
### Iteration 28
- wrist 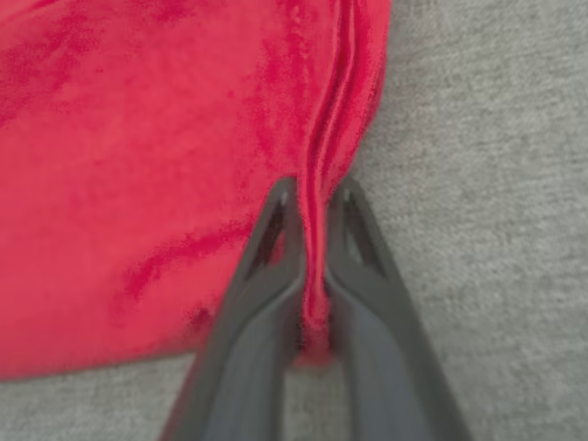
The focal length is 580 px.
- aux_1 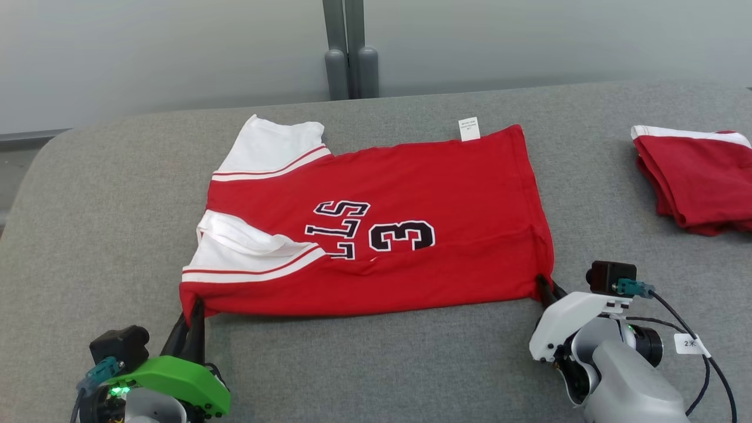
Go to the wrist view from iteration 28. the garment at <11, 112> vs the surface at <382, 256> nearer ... the surface at <382, 256>
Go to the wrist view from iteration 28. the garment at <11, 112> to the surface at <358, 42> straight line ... 78 millimeters

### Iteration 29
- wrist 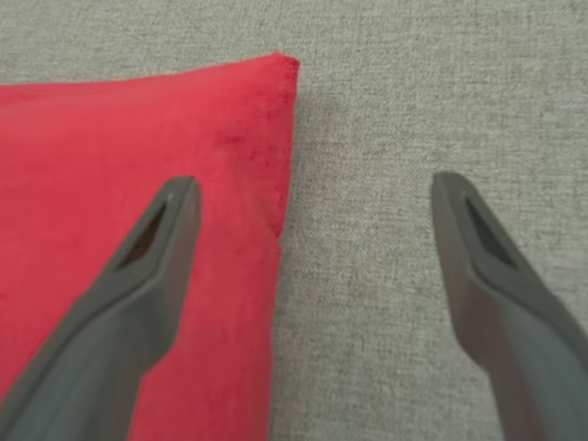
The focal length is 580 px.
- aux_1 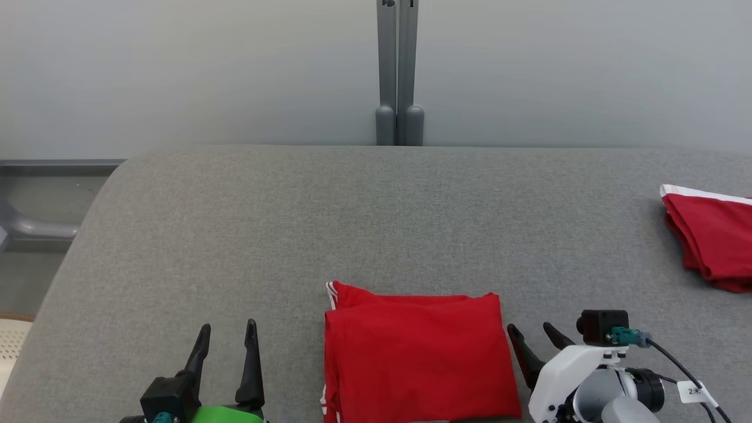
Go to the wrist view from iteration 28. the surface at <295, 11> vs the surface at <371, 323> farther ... the surface at <295, 11>
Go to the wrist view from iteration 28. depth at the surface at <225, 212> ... 104 millimeters
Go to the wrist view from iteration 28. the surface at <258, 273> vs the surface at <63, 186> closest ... the surface at <258, 273>
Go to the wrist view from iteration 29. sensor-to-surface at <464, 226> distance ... 93 millimeters
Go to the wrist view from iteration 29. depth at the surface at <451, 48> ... 168 millimeters
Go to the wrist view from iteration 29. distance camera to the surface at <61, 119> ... 155 millimeters
